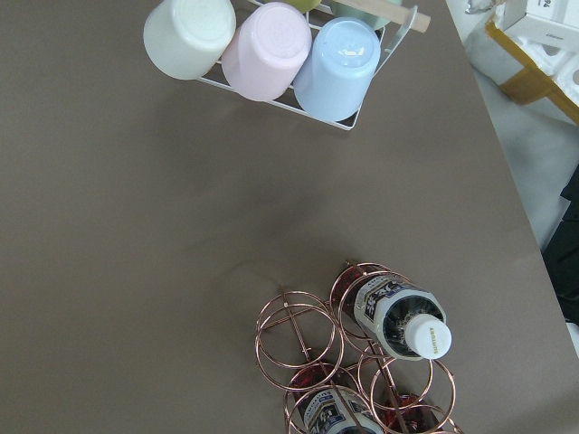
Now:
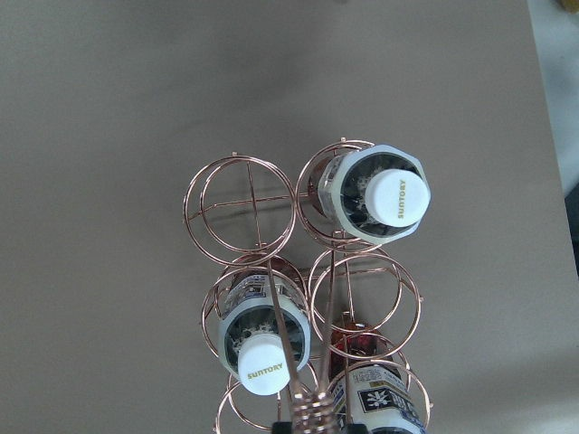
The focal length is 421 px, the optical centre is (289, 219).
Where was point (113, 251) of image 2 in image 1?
[185, 387]
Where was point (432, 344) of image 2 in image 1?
[462, 402]
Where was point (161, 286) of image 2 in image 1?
[232, 407]
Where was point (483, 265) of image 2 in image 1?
[487, 330]
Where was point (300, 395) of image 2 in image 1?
out of view
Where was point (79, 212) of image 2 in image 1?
[148, 360]
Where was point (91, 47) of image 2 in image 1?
[138, 218]
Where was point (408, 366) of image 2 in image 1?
[448, 425]
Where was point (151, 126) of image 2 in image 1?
[201, 273]
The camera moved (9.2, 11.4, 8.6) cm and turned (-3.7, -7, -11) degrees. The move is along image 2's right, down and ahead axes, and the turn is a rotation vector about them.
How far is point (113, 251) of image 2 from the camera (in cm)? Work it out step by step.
In image 1: (185, 387)
Lens distortion: small
Without the rotation = (185, 387) rotated by (3.7, 7, 11) degrees = (214, 336)
Parallax in x = 214 - 113 = 101 px
Pixels from centre = 214 - 289 = -75 px
Depth = (focal length * move right - pixels from centre * move ahead) / parallax = (421 * 9.2 - (-75) * 8.6) / 101 = (3873.2 - (-645)) / 101 = 4518.2 / 101 = 44.7 cm
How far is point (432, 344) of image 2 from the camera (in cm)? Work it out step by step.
In image 1: (462, 402)
Lens distortion: small
Without the rotation = (462, 402) rotated by (3.7, 7, 11) degrees = (482, 414)
Parallax in y = 414 - 344 = 70 px
Pixels from centre = 414 - 219 = 195 px
Depth = (focal length * move down - pixels from centre * move ahead) / parallax = (421 * 11.4 - 195 * 8.6) / 70 = (4799.4 - 1677) / 70 = 3122.4 / 70 = 44.6 cm
